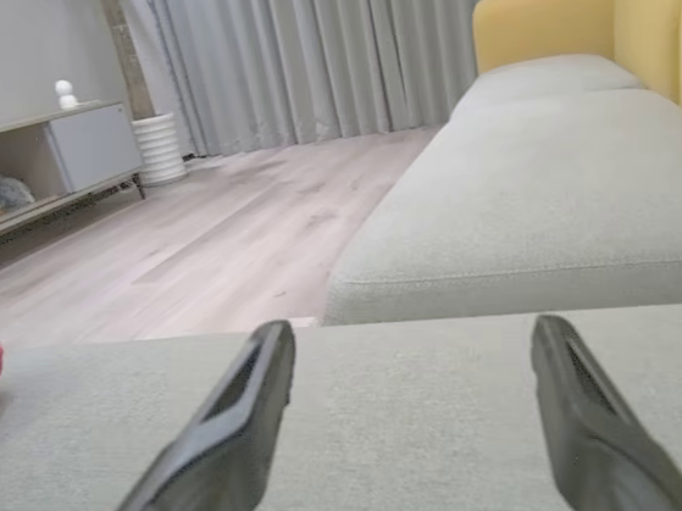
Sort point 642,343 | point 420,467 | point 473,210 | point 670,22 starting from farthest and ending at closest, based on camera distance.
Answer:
point 670,22
point 473,210
point 642,343
point 420,467

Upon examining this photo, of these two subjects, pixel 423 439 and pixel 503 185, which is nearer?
pixel 423 439

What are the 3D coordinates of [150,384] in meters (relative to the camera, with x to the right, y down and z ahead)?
(-0.134, 0.092, 0.437)

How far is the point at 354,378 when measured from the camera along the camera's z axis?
0.376 meters

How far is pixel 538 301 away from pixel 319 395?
0.321 meters

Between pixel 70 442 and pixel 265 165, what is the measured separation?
3.124m

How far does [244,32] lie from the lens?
12.488 ft

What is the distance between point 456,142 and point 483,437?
91.6 cm

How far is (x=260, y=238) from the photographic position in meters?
2.094

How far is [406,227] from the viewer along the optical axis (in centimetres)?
73.7

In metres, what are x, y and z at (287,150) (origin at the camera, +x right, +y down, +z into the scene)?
(-0.320, -0.640, 3.789)

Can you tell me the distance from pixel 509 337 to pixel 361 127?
11.474ft

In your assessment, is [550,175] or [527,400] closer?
[527,400]

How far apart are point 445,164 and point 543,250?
400mm

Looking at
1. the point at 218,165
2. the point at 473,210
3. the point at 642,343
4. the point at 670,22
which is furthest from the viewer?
the point at 218,165

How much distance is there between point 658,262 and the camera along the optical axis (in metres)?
0.560

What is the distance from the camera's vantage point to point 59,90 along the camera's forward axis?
3004mm

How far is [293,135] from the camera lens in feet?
12.908

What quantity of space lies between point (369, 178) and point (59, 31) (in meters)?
1.800

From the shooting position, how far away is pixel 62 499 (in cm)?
32.6

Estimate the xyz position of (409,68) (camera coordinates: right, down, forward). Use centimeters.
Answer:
(40.8, -110.0, 359.1)

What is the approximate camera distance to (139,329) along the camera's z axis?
154.5 centimetres

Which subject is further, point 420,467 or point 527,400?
point 527,400
